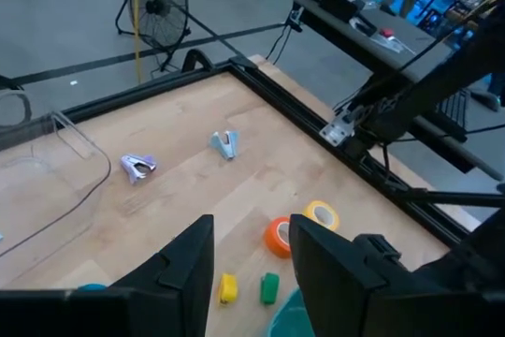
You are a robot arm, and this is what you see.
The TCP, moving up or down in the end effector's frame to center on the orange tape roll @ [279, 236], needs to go 0.196 meters down.
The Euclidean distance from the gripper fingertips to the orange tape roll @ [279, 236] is 0.372 meters.
